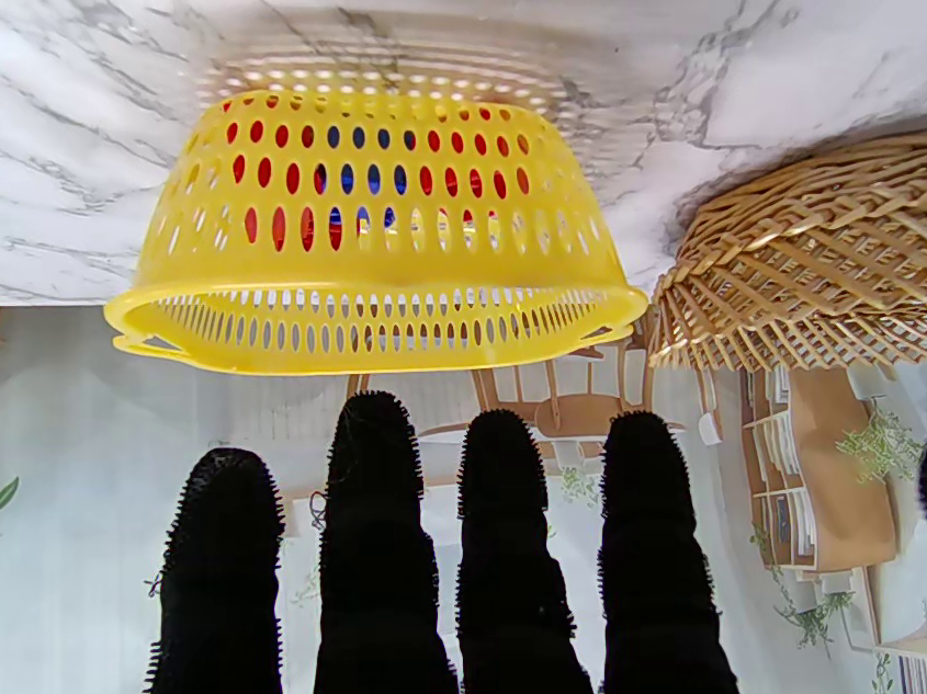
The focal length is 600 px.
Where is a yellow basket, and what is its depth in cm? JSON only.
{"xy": [381, 242], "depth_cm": 15.2}
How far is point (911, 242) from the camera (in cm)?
21.8
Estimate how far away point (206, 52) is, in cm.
16.2
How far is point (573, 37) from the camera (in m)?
0.167
